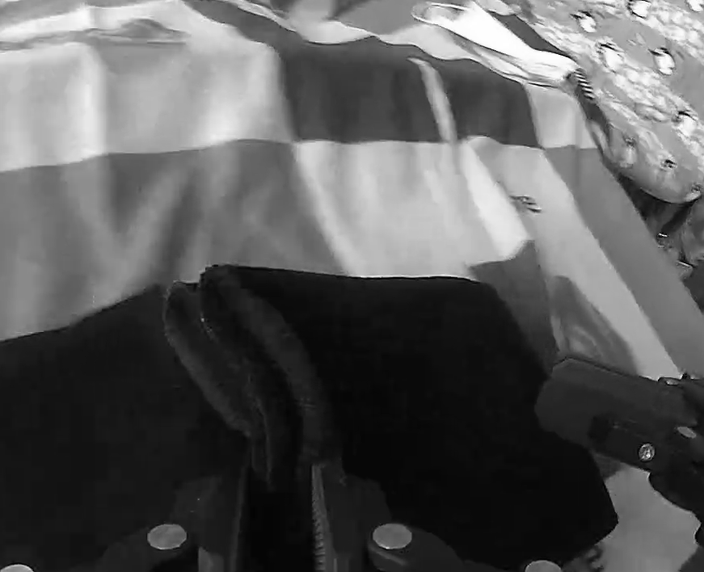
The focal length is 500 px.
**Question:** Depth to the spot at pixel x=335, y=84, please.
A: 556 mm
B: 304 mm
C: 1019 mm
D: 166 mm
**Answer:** B

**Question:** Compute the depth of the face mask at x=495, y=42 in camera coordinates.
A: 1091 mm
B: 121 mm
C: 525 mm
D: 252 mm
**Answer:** C

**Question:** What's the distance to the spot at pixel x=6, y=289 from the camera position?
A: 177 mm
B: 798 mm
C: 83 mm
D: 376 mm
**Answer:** A

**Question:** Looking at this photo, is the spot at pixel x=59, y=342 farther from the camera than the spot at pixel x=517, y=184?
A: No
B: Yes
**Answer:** A

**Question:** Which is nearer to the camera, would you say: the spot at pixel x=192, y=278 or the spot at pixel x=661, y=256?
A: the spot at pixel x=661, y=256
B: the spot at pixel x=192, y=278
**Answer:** B

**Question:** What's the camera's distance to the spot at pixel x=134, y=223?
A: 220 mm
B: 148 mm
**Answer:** A

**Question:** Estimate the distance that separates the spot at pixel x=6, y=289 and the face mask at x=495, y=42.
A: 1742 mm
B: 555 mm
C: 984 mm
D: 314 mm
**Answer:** B

